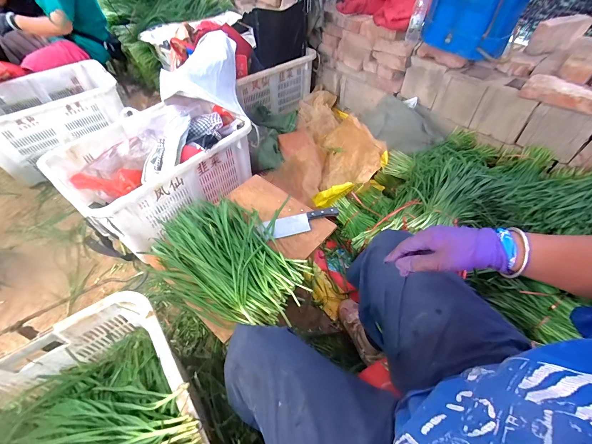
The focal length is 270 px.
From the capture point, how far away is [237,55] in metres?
1.446

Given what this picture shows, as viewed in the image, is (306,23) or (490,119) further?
(306,23)

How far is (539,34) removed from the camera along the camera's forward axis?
110.3cm

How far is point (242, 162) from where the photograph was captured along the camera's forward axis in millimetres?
1218

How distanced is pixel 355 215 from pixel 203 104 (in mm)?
811

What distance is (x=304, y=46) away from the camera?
1648mm

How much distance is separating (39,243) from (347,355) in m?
1.370

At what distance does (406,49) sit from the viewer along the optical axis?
4.555ft

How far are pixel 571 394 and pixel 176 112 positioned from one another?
137.0 cm

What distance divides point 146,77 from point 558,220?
101.71 inches

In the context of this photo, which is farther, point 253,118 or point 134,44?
point 134,44

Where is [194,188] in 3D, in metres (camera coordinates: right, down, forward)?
(-0.388, -0.127, 1.051)

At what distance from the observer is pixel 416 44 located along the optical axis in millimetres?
1362

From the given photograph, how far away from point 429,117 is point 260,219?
3.298ft

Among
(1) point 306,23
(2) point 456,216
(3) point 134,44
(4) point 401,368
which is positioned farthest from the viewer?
(3) point 134,44

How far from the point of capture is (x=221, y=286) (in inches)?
26.87

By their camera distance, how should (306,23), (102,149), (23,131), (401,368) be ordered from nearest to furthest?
(401,368) → (102,149) → (23,131) → (306,23)

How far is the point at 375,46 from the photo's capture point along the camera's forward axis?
149.8 centimetres

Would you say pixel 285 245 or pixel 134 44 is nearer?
pixel 285 245

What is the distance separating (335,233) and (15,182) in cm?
173.3

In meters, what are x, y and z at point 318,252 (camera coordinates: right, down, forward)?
(0.092, 0.124, 1.110)

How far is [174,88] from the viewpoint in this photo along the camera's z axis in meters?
1.042

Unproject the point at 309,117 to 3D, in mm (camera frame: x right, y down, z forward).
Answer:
(79, -628, 1662)
